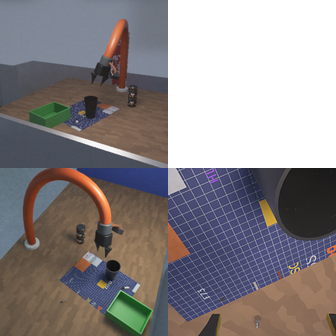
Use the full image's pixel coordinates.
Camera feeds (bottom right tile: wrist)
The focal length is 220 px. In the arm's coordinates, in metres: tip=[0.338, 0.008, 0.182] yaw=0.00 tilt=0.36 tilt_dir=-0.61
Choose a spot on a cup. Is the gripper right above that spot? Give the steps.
Cup: pixel (313, 198)
Where the gripper would land: (221, 195)
Offset right in the picture ≈ 0.078 m
Offset up in the picture ≈ 0.016 m
Picture right, in the arm's axes = (cos(yaw), sin(yaw)) = (cos(0.00), sin(0.00)) = (1.000, 0.000)
Picture up, in the arm's axes = (-sin(yaw), cos(yaw)) = (0.000, 1.000)
Move = offset right * picture right + offset up * picture up = 0.078 * (1.000, 0.000) + 0.016 * (0.000, 1.000) = (0.078, 0.016) m
New position = tip + move = (0.338, 0.008) + (0.078, 0.016) = (0.416, 0.024) m
Length of the move = sqrt(0.078^2 + 0.016^2) = 0.080 m
Lined up (within 0.02 m)? 0.080 >= 0.02, so no
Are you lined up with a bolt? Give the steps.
Bolt: pixel (257, 319)
Where the gripper would land: (221, 195)
Offset right in the picture ≈ 0.042 m
Offset up in the picture ≈ -0.241 m
Picture right, in the arm's axes = (cos(yaw), sin(yaw)) = (cos(0.00), sin(0.00)) = (1.000, 0.000)
Picture up, in the arm's axes = (-sin(yaw), cos(yaw)) = (0.000, 1.000)
Move = offset right * picture right + offset up * picture up = 0.042 * (1.000, 0.000) + (-0.241) * (0.000, 1.000) = (0.042, -0.241) m
New position = tip + move = (0.338, 0.008) + (0.042, -0.241) = (0.380, -0.233) m
Length of the move = sqrt(0.042^2 + (-0.241)^2) = 0.245 m
Lined up (within 0.02 m)? 0.245 >= 0.02, so no
